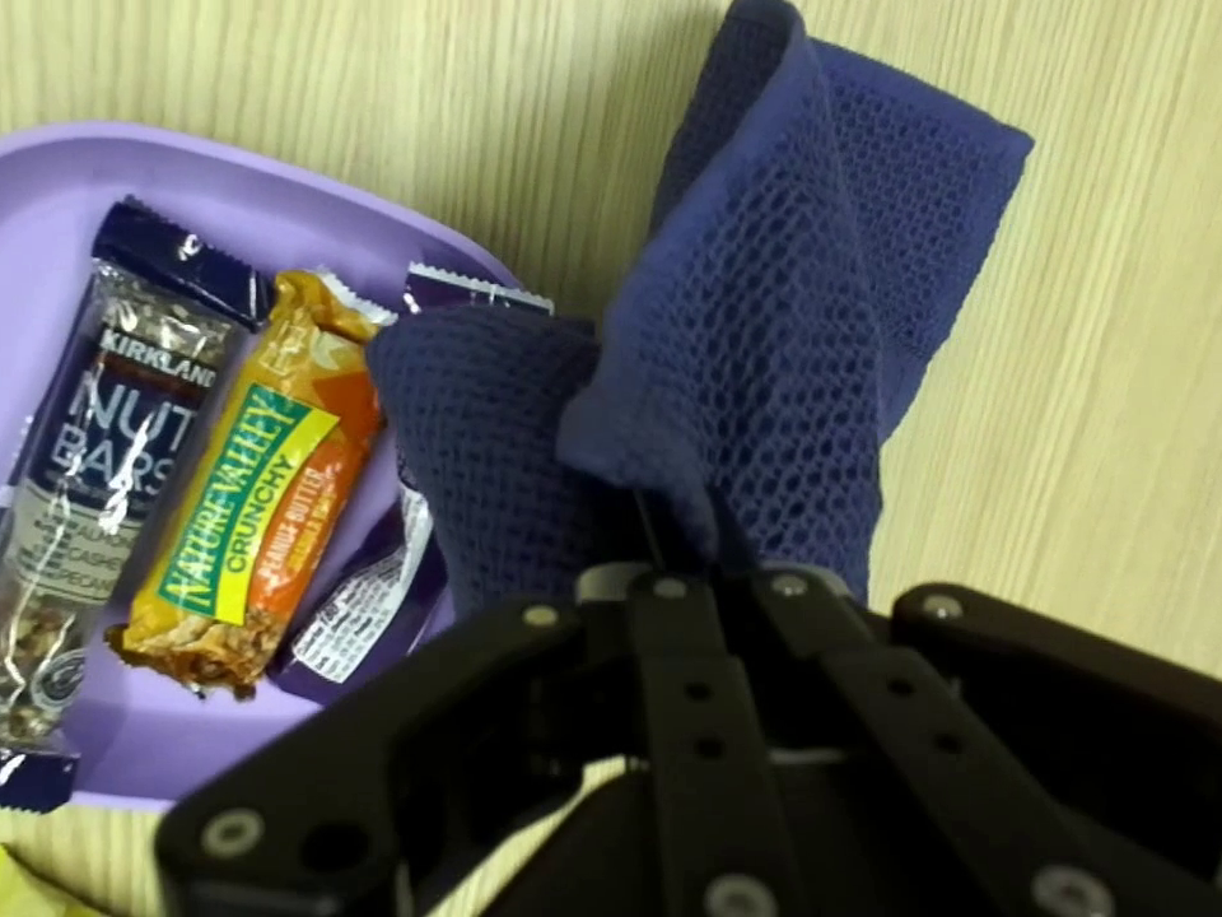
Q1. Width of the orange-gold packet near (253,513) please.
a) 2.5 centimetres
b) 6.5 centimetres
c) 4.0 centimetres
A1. c

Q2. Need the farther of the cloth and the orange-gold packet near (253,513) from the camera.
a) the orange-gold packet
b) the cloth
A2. a

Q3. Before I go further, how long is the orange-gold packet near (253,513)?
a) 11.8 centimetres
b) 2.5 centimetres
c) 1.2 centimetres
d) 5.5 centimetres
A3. a

